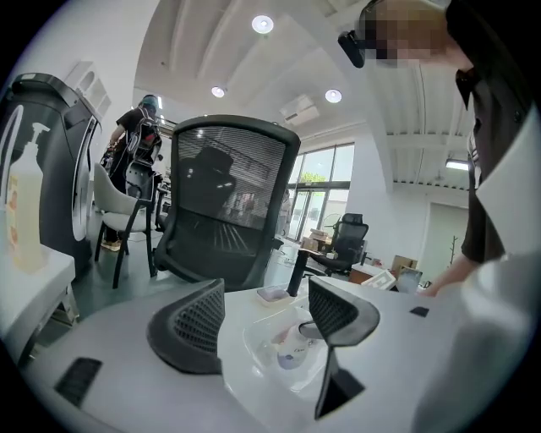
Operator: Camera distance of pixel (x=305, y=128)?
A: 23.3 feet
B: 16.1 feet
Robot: B
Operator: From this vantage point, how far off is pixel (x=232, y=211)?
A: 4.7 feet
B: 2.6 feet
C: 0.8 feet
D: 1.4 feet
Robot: D
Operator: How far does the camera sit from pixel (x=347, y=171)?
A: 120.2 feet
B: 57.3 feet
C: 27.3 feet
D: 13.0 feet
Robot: D
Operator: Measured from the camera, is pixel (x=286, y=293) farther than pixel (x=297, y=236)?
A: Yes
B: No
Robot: B
